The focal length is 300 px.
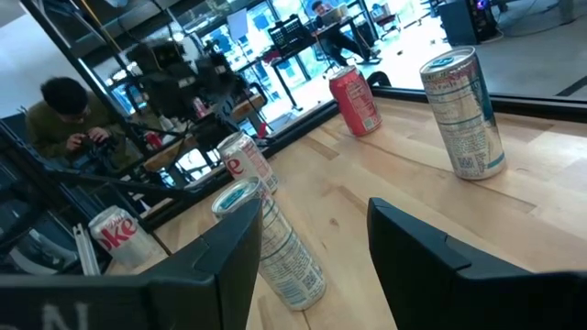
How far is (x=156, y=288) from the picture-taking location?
38mm

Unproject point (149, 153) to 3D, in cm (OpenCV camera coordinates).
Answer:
(-79.1, -6.1, 162.0)

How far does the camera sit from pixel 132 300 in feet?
0.12

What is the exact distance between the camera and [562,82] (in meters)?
1.83

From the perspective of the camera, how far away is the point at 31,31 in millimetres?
2310

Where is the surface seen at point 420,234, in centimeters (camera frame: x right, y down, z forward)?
(3.2, 1.8, 7.6)

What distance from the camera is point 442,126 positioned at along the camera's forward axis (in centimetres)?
32.0

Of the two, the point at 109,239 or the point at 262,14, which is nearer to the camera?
the point at 109,239

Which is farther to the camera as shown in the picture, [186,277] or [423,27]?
[423,27]

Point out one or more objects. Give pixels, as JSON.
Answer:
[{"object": "person", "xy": [55, 120]}]

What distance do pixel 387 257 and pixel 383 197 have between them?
31.6cm

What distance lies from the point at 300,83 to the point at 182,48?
318.8 cm

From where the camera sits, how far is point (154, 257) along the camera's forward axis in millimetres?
523

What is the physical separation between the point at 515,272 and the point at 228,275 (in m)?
0.06

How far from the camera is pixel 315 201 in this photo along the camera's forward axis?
1.519 ft

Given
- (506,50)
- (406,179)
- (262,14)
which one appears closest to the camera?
(406,179)

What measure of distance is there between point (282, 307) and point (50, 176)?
0.57 m

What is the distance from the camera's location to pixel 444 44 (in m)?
3.17
